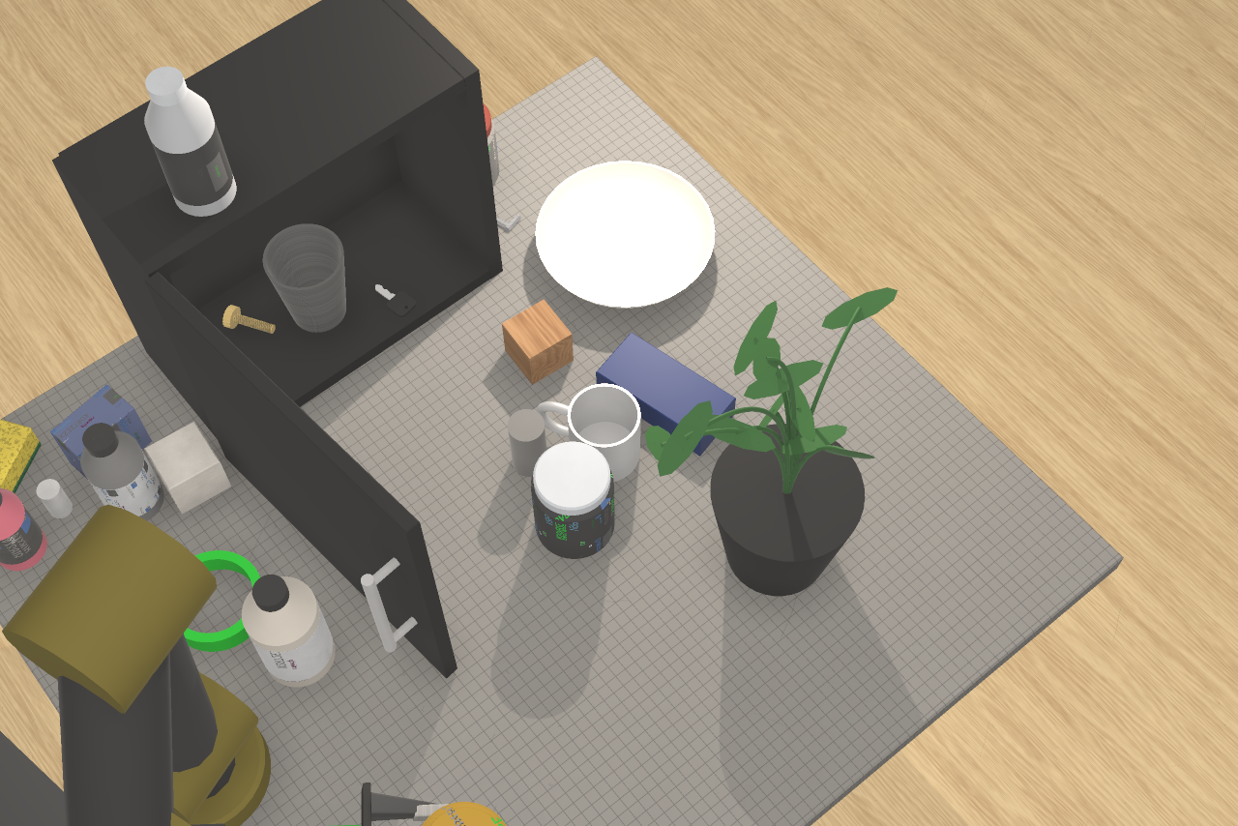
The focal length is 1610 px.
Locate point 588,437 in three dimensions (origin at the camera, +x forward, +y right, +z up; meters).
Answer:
(1.637, -0.031, -0.025)

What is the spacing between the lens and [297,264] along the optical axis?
1673 millimetres

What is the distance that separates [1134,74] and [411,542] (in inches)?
87.08

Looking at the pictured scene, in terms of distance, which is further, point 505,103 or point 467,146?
point 505,103

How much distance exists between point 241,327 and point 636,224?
438 mm

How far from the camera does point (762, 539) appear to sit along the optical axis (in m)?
1.45

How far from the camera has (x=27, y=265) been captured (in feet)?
9.23

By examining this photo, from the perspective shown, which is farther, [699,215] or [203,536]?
[699,215]

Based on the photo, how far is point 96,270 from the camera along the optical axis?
2808 millimetres

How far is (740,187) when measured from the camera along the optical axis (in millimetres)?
2890

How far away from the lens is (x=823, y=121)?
9.723 ft

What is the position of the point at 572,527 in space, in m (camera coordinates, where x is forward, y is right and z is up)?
(1.507, -0.044, -0.107)

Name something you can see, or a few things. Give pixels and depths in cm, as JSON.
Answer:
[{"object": "mug", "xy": [602, 425], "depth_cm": 164.4}, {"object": "cylinder", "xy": [54, 498], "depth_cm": 156.7}]

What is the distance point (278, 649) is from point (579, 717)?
283 millimetres

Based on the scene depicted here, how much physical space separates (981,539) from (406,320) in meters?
0.63

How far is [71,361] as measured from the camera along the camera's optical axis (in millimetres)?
2716

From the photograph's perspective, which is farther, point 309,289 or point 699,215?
point 699,215

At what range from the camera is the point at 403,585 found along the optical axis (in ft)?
4.51
